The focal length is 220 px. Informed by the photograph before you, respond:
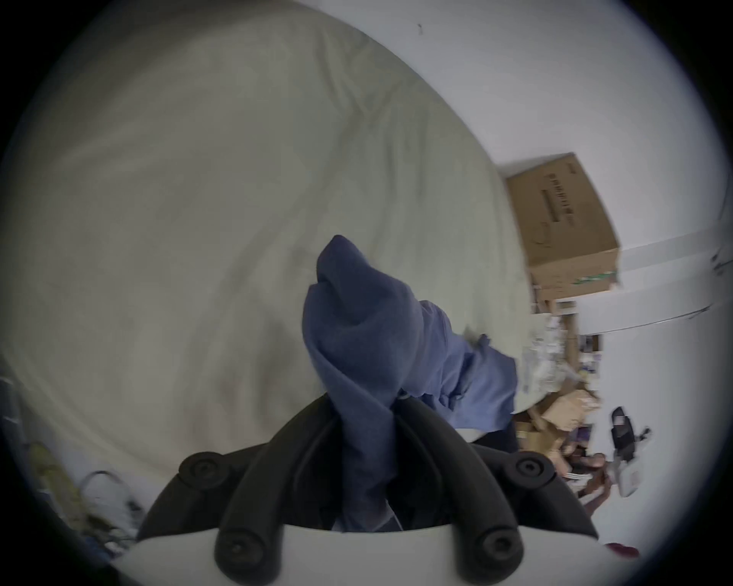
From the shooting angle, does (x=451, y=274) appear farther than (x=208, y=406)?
Yes

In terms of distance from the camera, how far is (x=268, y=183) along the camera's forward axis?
17.1 centimetres

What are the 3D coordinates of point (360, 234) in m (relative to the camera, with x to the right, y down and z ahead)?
(-0.006, -0.065, 0.229)

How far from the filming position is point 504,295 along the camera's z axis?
50.5cm

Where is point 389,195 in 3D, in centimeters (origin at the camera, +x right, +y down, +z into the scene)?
(3.1, -13.2, 27.0)

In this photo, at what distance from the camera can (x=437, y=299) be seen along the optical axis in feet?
0.976

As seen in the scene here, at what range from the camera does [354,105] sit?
26.3 cm

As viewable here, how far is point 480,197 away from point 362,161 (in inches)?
17.62

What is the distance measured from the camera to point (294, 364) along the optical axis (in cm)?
16.7

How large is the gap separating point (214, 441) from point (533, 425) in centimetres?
167.6

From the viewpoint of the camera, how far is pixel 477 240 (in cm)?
43.5

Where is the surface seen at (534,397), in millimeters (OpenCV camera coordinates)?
(725, 447, 682)

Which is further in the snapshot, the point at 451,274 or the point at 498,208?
the point at 498,208

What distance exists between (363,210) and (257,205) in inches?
4.68

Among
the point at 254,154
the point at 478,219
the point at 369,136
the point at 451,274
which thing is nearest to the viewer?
the point at 254,154

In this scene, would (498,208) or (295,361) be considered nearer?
(295,361)

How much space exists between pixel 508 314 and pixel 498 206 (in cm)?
41.6

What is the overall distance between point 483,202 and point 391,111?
1.211ft

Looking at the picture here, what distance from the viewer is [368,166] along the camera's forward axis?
25.5cm

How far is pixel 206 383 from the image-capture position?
0.123 meters

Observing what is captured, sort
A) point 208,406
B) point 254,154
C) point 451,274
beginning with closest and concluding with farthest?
1. point 208,406
2. point 254,154
3. point 451,274

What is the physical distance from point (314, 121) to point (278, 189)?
0.125 m

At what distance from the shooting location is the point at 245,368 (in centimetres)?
14.3
